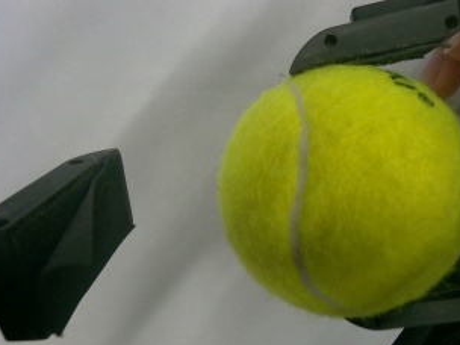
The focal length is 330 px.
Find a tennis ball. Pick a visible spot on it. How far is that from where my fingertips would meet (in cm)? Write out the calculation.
Where the fingertips would meet: pixel (291, 167), depth ≈ 10.8 cm
Tennis ball: pixel (348, 180), depth ≈ 6.5 cm
Ahead = object depth − fingertip depth = 6.5 − 10.8 = -4.3 cm
Right of the fingertips ≈ 0.9 cm
Down from the fingertips ≈ 0.4 cm
Straight-line distance = √(ahead² + right² + down²) = √((-4.3)² + 0.9² + 0.4²) = 4.4 cm
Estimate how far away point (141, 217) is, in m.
0.15
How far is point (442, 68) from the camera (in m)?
0.15
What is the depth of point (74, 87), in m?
0.14
